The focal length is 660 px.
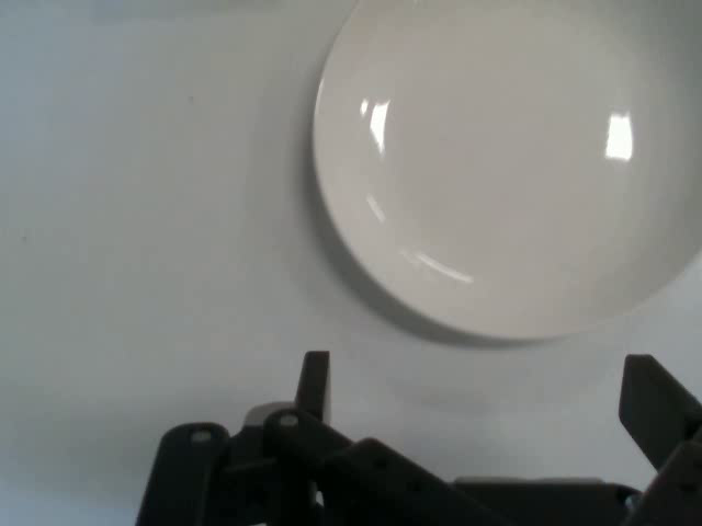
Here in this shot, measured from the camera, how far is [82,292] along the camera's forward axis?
12.80 inches

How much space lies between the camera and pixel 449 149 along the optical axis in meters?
0.311

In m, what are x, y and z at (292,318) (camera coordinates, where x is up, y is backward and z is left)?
(-0.027, -0.314, 0.028)

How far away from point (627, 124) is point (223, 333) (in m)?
0.211

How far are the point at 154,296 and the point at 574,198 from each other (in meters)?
0.202

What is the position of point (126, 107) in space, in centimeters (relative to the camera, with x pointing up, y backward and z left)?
(7.6, -32.8, 11.0)

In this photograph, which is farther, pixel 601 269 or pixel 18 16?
pixel 18 16

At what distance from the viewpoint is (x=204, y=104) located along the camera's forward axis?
32.4 centimetres

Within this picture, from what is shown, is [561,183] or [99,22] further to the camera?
[99,22]

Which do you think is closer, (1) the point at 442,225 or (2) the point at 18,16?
(1) the point at 442,225

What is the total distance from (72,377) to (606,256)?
256 mm

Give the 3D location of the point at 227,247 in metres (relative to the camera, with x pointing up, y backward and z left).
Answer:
(0.007, -0.319, 0.060)

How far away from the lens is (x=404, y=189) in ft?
1.011

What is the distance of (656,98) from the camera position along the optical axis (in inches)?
11.82

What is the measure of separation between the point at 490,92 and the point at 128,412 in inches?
9.08

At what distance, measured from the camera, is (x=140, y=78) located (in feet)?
1.076

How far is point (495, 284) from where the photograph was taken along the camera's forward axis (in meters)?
0.303

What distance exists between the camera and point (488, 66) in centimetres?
31.7

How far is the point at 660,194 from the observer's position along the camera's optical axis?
0.974 ft

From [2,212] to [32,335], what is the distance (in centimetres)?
6.3
